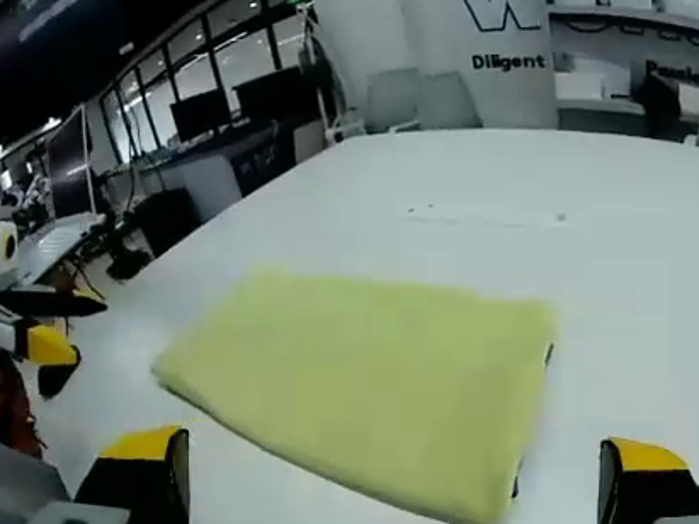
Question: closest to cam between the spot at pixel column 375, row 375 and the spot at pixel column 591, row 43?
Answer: The spot at pixel column 375, row 375.

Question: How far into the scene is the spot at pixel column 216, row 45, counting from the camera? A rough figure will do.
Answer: 358 centimetres.

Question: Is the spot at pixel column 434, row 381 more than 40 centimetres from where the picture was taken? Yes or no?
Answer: No.

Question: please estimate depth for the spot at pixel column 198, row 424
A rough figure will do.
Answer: 28 centimetres.

